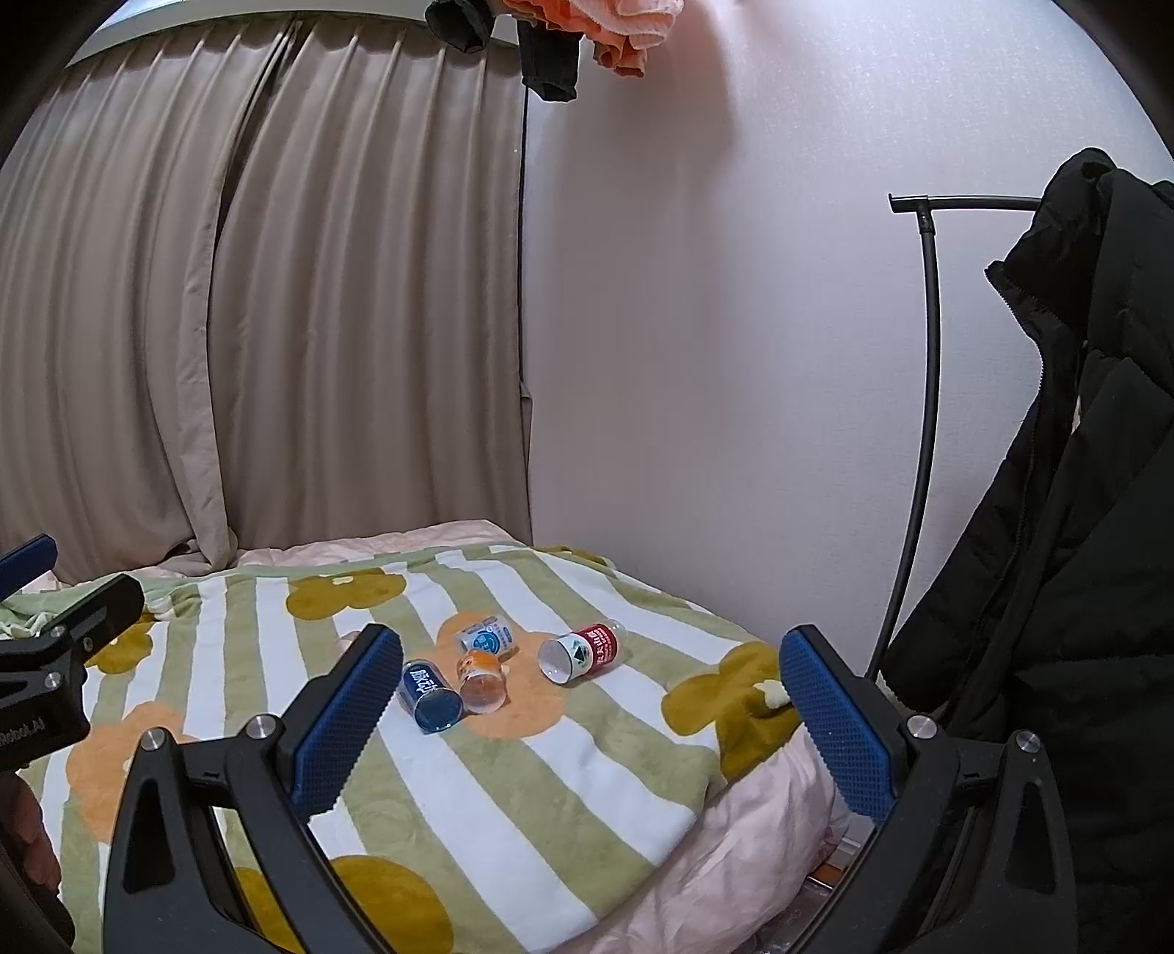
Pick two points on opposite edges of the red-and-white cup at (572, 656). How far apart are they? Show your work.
True size ≈ 11.1 cm
Edges: (540, 668), (617, 640)
Size in the image = √((617 − 540)² + (668 − 640)²) = 82 px
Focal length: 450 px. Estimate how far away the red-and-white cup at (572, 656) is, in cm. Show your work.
Depth = focal length × true size ÷ size in the image = 450 × 11.1 ÷ 82 = 60.9 cm
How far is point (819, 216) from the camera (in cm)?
58.6
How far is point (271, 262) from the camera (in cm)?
89.0
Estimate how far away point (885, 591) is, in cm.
60.6
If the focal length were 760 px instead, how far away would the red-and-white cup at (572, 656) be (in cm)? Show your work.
Depth = focal length × true size ÷ size in the image = 760 × 11.1 ÷ 82 = 102.9 cm
